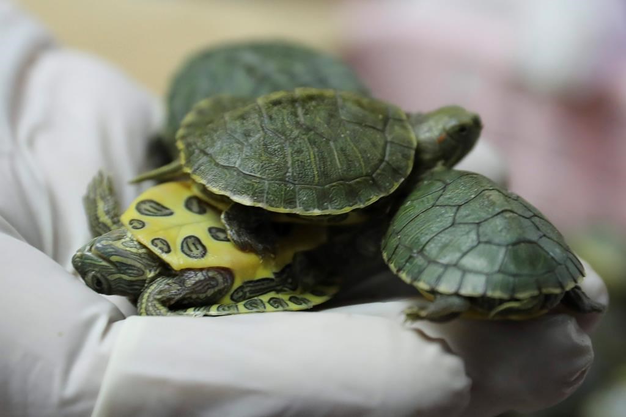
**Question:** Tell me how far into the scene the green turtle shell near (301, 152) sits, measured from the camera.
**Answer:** About 12.6 cm

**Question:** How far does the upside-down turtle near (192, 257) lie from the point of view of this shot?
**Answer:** About 12.3 cm

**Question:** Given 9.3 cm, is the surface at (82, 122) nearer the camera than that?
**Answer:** No

